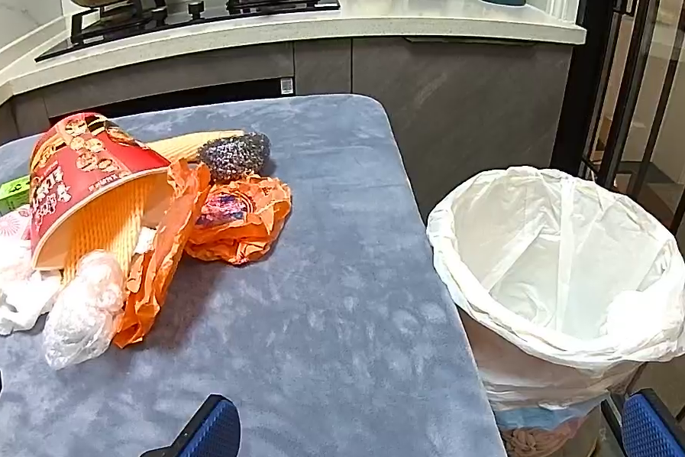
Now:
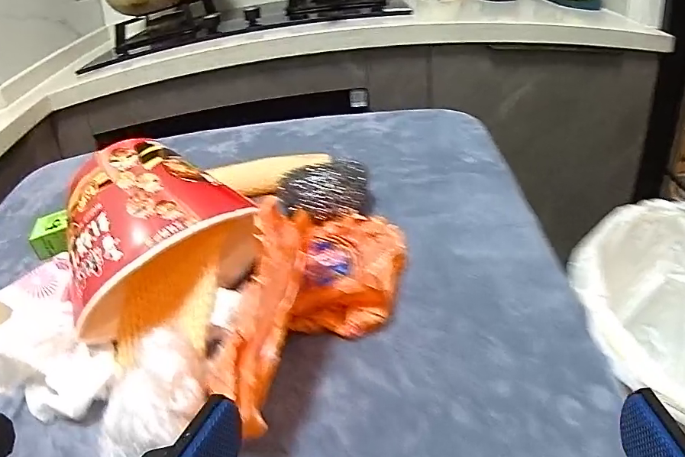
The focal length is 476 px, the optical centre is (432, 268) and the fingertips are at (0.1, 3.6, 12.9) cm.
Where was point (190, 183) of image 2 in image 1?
[126, 147]
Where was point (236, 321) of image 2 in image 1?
[149, 243]
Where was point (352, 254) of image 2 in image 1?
[247, 204]
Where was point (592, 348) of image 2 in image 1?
[434, 278]
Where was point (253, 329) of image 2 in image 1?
[158, 245]
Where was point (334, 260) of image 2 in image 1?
[234, 210]
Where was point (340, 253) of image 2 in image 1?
[239, 204]
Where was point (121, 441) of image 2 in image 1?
[60, 331]
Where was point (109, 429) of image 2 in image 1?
[52, 325]
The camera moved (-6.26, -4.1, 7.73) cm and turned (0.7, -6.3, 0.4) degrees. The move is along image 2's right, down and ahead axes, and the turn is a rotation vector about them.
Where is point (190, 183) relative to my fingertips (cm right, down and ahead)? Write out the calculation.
In image 1: (126, 147)
Lens distortion: too large to triangulate
Estimated depth: about 29.2 cm
Right of the camera: about -16.6 cm
Down from the camera: about -5.8 cm
Offset = (right, down, depth) - fingertips = (-16.6, -5.8, 29.2) - (0.1, 3.6, 12.9) = (-16.7, -9.4, 16.3) cm
Between the fingers? no
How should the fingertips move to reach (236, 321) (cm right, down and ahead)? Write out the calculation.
In image 1: (149, 243)
Lens distortion: too large to triangulate
Estimated depth: about 23.8 cm
Right of the camera: about -10.5 cm
Down from the camera: about 2.8 cm
Offset = (right, down, depth) - fingertips = (-10.5, 2.8, 23.8) - (0.1, 3.6, 12.9) = (-10.6, -0.8, 10.9) cm
Between the fingers? no
